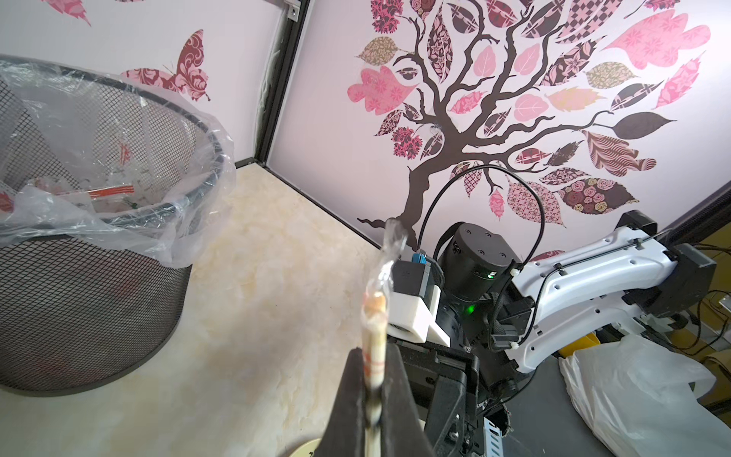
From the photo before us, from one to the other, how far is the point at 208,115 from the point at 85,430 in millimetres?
356

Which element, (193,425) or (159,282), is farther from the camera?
(193,425)

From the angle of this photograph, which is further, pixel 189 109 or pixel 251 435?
pixel 251 435

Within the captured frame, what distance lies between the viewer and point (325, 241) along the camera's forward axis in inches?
26.76

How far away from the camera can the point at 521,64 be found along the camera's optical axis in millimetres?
559

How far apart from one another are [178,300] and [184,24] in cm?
46.6

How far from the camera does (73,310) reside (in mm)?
222

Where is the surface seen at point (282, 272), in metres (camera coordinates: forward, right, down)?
(0.545, -0.183, 0.107)

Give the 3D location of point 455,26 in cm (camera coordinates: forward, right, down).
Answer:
(57.4, 19.5, -40.6)

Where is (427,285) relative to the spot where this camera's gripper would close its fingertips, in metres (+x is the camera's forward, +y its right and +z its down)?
(0.079, 0.041, -0.008)

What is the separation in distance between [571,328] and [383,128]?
0.575 metres

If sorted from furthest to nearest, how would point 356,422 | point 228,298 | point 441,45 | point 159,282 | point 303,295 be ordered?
point 441,45 → point 303,295 → point 228,298 → point 159,282 → point 356,422

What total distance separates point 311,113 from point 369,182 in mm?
257

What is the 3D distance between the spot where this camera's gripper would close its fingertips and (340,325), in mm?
454

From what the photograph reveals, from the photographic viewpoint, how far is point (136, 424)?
298mm

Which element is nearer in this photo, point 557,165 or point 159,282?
point 159,282

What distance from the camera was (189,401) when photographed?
13.10 inches

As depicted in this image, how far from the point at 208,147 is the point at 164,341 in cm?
27.0

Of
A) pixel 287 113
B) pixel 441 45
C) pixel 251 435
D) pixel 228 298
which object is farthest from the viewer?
pixel 287 113

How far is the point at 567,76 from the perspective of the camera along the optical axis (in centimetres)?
54.1

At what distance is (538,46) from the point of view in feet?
1.769

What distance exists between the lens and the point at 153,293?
0.274 meters

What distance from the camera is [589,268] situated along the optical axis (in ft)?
1.003

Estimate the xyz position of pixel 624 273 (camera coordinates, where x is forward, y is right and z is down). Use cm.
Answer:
(29.6, 29.8, 6.0)

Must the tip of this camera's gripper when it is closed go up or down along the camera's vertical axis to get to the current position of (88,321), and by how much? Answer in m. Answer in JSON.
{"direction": "down", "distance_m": 0.039}

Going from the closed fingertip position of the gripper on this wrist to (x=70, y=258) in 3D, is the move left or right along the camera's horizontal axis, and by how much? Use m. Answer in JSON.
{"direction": "left", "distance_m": 0.222}

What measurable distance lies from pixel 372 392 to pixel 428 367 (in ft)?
0.511
